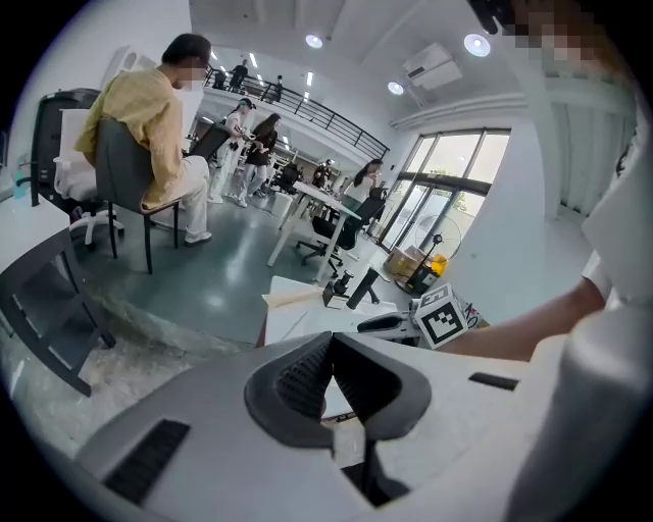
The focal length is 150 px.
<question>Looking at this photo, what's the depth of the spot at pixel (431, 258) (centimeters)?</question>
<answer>About 281.8cm</answer>
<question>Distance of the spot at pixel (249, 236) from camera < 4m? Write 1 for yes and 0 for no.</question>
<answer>1</answer>
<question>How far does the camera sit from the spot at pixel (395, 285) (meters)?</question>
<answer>About 2.519m</answer>
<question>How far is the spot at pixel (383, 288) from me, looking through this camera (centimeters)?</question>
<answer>About 220.4cm</answer>
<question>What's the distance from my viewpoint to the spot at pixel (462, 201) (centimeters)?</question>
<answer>About 273.6cm</answer>
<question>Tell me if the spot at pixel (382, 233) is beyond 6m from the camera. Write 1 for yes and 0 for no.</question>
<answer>0</answer>
